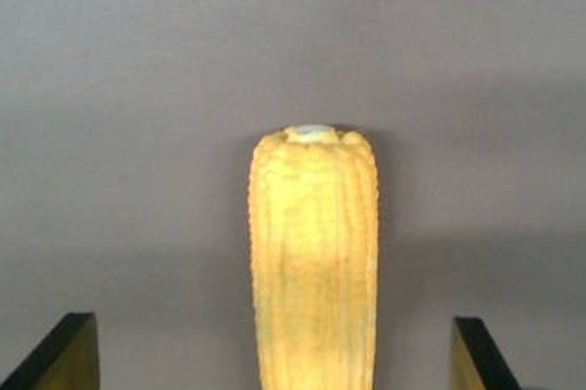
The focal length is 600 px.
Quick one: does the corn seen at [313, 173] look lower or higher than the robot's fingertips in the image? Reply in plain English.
The corn seen at [313, 173] is higher in the image.
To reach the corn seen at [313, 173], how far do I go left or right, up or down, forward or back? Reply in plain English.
Approximately 0.4 inches to the right, 1.2 inches up and 2.4 inches forward.
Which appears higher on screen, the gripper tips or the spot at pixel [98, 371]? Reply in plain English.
In the photo, the gripper tips appear higher than the spot at pixel [98, 371].
